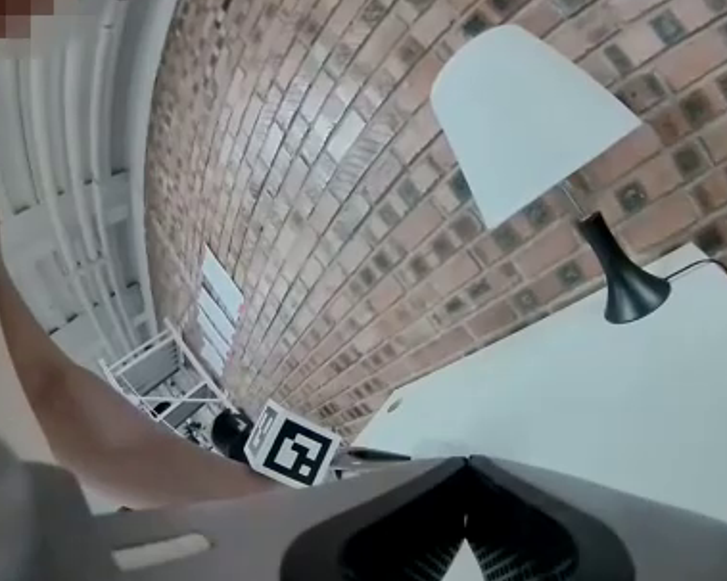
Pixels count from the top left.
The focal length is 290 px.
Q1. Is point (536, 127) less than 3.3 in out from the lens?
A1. No.

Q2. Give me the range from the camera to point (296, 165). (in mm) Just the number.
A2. 723

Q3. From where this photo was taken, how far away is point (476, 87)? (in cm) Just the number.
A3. 23.7

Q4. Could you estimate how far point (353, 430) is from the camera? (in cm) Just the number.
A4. 116.1

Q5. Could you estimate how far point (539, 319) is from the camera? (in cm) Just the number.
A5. 46.9

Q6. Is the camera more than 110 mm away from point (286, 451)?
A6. Yes.

